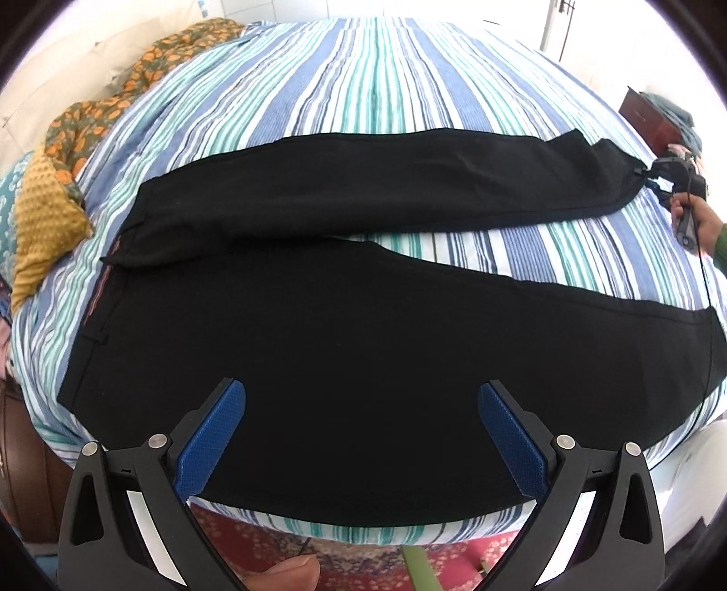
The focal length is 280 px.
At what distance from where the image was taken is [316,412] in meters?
0.176

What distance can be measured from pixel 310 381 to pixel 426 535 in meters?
0.142

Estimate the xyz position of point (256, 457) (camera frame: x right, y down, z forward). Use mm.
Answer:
(-70, 108, 162)

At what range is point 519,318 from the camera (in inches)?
7.93

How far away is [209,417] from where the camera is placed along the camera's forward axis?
0.079m

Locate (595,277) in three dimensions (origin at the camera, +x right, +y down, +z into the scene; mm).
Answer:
(261, -26, 227)

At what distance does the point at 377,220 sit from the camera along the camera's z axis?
0.817 feet

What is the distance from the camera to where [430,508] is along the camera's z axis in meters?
0.140

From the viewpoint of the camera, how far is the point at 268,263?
23.3 centimetres

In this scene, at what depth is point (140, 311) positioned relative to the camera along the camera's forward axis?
0.217 metres

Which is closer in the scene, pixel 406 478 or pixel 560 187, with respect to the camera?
pixel 406 478

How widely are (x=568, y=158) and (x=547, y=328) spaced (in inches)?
12.50

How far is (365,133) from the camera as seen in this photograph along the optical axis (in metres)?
0.326

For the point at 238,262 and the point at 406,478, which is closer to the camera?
the point at 406,478

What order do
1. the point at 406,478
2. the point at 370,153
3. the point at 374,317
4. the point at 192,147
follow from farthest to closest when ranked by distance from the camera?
the point at 192,147, the point at 370,153, the point at 374,317, the point at 406,478

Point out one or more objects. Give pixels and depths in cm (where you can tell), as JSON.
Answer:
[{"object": "red patterned rug", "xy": [363, 551]}, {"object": "striped bed", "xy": [373, 77], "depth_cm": 42.3}]

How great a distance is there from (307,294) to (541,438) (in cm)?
18.7

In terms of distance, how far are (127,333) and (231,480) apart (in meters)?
0.177
